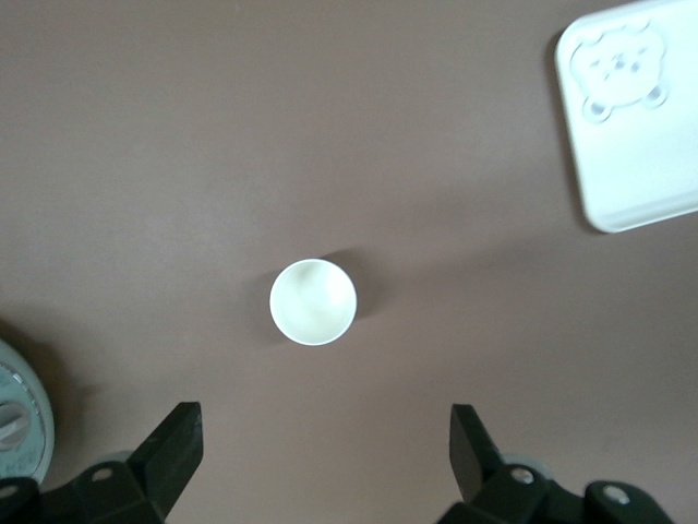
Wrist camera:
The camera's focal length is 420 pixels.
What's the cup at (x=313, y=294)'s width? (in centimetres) 8.7
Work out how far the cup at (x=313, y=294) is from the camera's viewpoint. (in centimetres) 45.3
